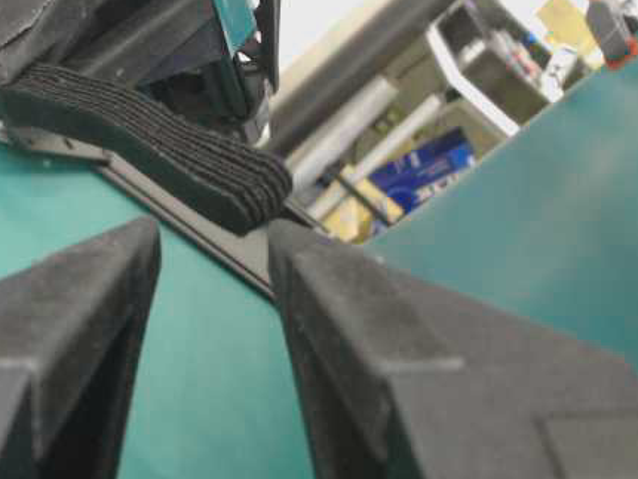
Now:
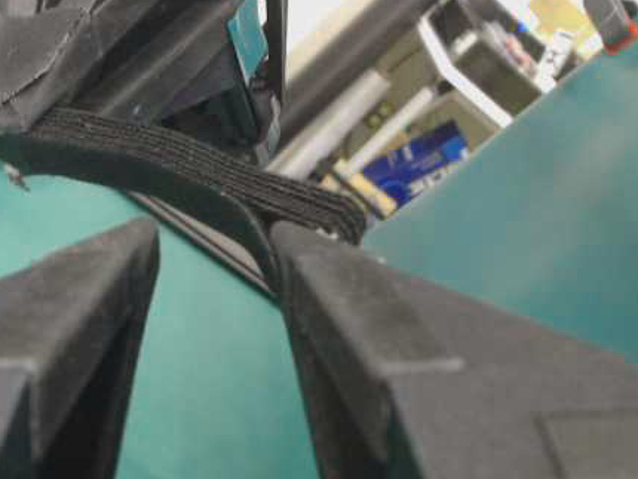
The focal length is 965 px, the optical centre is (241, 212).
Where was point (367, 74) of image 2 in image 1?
[375, 81]
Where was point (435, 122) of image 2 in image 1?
[443, 129]
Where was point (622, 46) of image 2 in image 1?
[623, 62]
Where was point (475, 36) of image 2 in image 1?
[483, 44]
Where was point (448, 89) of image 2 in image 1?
[456, 97]
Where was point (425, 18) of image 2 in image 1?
[433, 25]
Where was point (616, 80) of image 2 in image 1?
[618, 95]
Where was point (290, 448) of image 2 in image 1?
[292, 450]
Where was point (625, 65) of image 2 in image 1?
[626, 81]
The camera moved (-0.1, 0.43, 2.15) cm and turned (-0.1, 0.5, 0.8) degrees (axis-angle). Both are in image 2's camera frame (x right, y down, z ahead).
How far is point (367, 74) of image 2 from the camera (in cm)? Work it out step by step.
Same point in image 1: (375, 81)
Lens distortion: small
Corrected for the turn = (375, 81) rotated by (0.1, -0.5, -0.8) degrees = (365, 78)
Shift in y = 78 - 74 = 4 px, too small to triangulate
Estimated depth: about 274.7 cm
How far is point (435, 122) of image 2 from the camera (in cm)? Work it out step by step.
Same point in image 1: (443, 129)
Lens distortion: small
Corrected for the turn = (443, 129) rotated by (0.1, -0.5, -0.8) degrees = (433, 125)
Shift in y = 125 - 122 = 3 px, too small to triangulate
Estimated depth: about 276.4 cm
